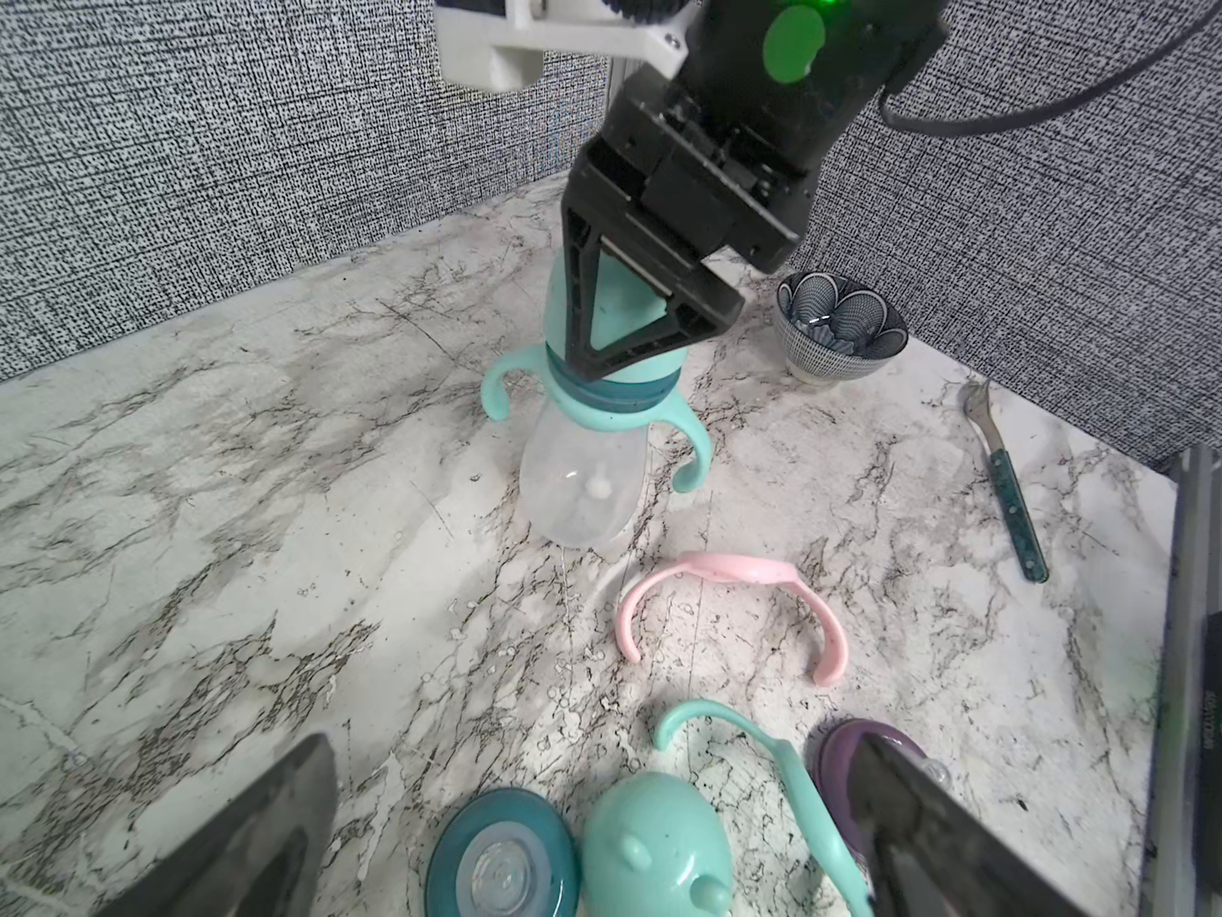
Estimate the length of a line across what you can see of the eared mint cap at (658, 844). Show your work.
Actual size ≈ 6.1 cm
Edge pixels: (581, 844), (728, 844)
Size in the image = 728 − 581 = 147 px
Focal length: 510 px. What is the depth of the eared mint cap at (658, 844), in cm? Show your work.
Distance = focal length × actual size / size in the image = 510 × 6.1 / 147 = 21.2 cm
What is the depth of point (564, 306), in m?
0.21
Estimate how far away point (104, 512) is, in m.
0.30
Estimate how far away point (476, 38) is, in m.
0.17
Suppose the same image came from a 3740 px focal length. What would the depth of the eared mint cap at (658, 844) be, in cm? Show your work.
Distance = focal length × actual size / size in the image = 3740 × 6.1 / 147 = 155.2 cm
